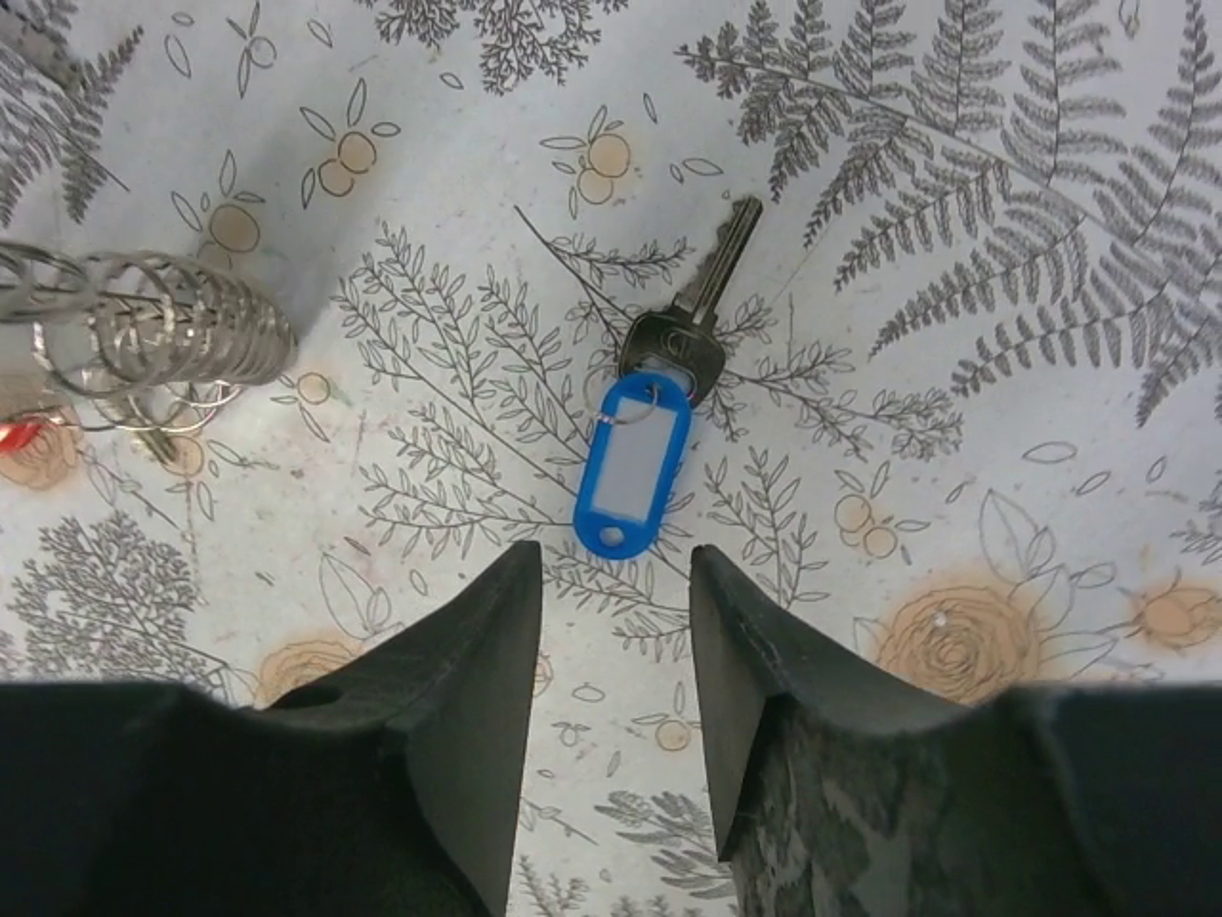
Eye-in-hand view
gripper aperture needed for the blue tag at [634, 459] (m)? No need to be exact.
Probably around 0.02 m.
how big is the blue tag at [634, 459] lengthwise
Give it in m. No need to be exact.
It comes to about 0.05 m.
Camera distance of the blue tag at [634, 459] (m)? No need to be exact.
About 0.19 m from the camera.
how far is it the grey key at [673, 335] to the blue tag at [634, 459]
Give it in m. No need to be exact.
Around 0.03 m.
